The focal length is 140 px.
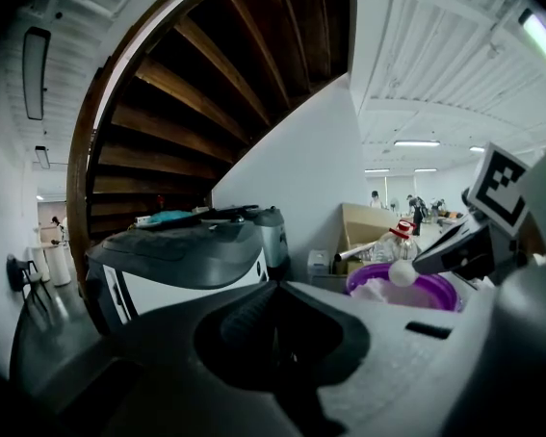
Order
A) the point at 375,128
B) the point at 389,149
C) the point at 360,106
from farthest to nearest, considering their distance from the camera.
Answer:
the point at 389,149, the point at 375,128, the point at 360,106

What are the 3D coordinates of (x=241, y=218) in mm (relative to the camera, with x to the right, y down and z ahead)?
(-105, -1, 475)

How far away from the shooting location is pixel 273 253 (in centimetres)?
100.1

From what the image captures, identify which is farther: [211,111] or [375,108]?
[375,108]

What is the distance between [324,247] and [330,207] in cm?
41.0

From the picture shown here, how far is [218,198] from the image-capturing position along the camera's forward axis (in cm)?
166.0

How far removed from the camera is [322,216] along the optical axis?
4.499 ft

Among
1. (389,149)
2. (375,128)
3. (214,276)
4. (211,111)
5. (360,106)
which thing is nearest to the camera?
(214,276)

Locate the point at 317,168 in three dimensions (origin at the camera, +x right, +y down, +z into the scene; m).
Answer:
(0.425, -0.476, 1.306)

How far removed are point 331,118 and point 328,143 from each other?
27.1cm

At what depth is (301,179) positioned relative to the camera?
136.1 centimetres

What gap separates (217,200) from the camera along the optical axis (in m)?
1.668

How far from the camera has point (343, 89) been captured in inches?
42.81

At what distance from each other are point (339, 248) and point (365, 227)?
28.5 cm

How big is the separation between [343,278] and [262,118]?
4.384 feet

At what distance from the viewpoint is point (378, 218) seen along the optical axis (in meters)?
1.119

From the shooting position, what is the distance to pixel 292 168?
4.474 feet

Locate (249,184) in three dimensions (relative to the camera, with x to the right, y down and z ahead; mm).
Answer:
(-248, -364, 1511)

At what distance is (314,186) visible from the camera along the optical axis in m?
1.344

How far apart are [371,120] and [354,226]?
244.1cm

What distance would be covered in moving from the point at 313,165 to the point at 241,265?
1229 millimetres

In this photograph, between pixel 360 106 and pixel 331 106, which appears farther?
pixel 360 106

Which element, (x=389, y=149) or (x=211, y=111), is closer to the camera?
(x=211, y=111)
